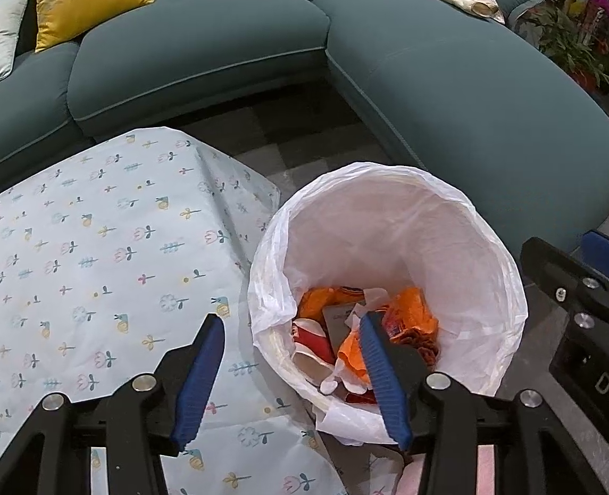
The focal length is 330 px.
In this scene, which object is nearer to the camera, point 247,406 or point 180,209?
point 247,406

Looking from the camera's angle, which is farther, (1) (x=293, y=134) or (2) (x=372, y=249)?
(1) (x=293, y=134)

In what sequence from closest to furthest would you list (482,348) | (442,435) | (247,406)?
(442,435), (247,406), (482,348)

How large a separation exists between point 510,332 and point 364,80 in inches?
23.51

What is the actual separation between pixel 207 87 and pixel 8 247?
60.0 centimetres

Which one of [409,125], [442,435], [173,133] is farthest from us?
[409,125]

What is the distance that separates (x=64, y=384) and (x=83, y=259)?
0.133m

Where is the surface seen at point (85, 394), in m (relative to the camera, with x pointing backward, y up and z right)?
(-0.225, -0.135, -0.194)

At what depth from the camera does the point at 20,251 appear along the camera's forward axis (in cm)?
28.7

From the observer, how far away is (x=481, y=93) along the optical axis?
53.6 cm

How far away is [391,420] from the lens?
0.078m

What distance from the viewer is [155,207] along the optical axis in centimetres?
32.3

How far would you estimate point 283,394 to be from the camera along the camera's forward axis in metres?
0.241

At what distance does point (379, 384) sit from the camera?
0.307 feet

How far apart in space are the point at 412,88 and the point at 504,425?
0.622m

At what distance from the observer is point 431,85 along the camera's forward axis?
54.3cm

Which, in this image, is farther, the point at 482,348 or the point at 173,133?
the point at 173,133

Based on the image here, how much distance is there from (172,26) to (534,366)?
4.228ft

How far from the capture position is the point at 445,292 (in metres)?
0.381

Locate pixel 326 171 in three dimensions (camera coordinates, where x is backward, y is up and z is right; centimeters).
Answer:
(-93.8, 22.2, 6.6)

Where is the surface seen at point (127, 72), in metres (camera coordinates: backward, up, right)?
(-0.598, 0.401, -0.407)

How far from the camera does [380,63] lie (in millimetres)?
605

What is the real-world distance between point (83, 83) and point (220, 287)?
67.6 cm
